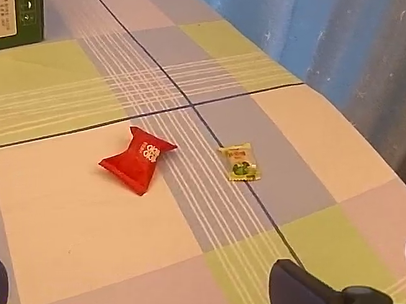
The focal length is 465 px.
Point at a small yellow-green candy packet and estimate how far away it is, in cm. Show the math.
Position in the image: (237, 162)
Edge pixels: (235, 145), (246, 182)
Span in the image = √((246 - 235)² + (182 - 145)²) = 39 px
Physical span ≈ 3.7 cm
Distance = focal length · physical span / span in the image = 465 · 3.7 / 39 = 44.1 cm
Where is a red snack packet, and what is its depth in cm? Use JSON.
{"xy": [136, 158], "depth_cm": 40.8}
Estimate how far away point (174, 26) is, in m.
0.635
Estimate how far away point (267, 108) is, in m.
0.510
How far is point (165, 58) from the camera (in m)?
0.568
